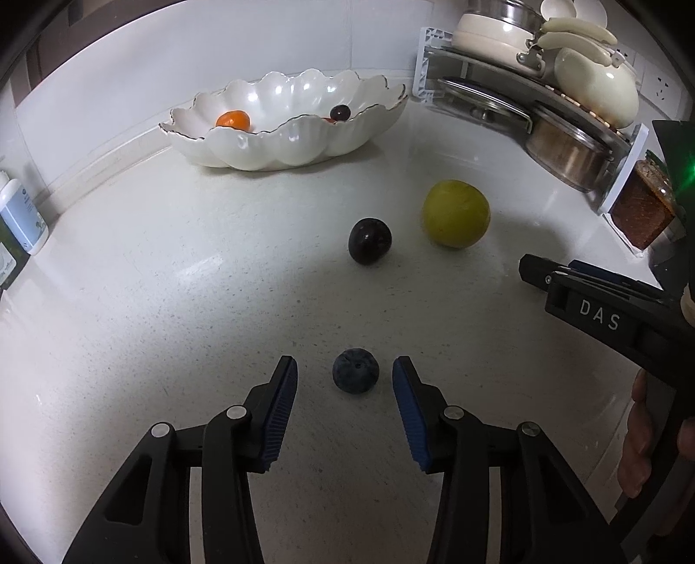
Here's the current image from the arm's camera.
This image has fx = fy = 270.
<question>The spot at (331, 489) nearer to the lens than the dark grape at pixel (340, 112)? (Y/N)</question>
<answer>Y</answer>
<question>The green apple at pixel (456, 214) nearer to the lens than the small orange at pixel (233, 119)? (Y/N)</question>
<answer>Y</answer>
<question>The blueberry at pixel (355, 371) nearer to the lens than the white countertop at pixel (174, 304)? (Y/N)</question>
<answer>Y</answer>
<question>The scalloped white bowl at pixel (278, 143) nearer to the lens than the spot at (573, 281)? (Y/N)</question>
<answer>N</answer>
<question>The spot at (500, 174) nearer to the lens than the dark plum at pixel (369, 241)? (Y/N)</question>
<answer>N</answer>
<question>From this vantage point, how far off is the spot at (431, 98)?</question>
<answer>About 41.3 cm from the camera.</answer>
